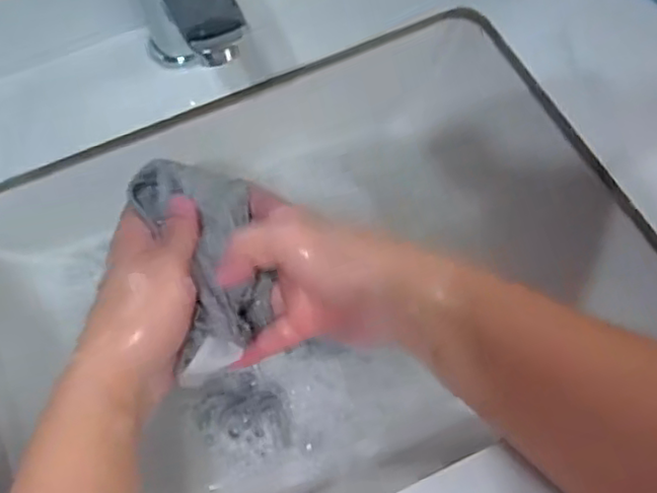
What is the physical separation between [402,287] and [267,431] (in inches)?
7.26

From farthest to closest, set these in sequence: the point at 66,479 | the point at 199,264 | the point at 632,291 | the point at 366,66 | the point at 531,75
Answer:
the point at 366,66 > the point at 531,75 > the point at 632,291 > the point at 199,264 > the point at 66,479

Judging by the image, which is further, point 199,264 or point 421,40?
point 421,40

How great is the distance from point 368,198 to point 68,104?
0.800 feet

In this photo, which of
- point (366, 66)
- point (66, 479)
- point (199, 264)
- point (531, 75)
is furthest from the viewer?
point (366, 66)

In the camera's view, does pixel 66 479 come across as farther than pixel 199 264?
No

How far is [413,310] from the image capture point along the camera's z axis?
33.6 cm

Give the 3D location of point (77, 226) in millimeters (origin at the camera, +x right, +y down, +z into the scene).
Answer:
(-205, -16, 526)

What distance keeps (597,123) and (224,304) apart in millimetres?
290

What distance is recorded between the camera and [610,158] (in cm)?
46.1

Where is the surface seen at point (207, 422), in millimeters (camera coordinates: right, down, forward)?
(-87, 126, 461)

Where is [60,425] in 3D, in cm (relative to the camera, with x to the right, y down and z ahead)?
(-13.6, 9.1, 32.1)

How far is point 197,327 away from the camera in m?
0.382

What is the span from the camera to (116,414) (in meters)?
0.330

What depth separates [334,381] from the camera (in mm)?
478

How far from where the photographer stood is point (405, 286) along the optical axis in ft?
1.091

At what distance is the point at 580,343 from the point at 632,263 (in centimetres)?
15.6

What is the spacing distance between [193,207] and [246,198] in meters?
0.035

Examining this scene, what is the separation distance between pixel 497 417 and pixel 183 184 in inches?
9.00

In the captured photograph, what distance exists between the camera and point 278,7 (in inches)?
20.65

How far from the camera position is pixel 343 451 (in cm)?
44.8

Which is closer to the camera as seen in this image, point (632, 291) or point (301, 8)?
point (632, 291)

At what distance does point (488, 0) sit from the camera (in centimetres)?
52.1
